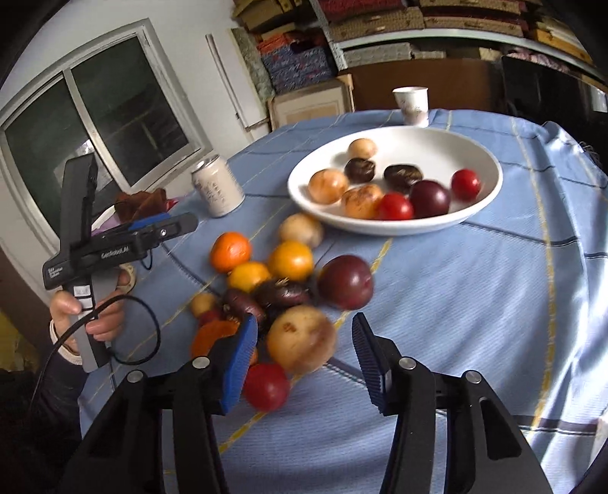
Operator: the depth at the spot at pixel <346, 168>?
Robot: 27.4 cm
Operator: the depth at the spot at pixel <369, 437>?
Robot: 10.1 cm
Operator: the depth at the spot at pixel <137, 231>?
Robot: 14.4 cm
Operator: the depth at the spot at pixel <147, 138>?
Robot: 104.3 cm
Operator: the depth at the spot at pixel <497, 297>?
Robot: 12.8 cm
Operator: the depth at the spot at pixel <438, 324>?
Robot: 13.6 cm
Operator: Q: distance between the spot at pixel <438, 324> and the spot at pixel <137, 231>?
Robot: 22.8 cm
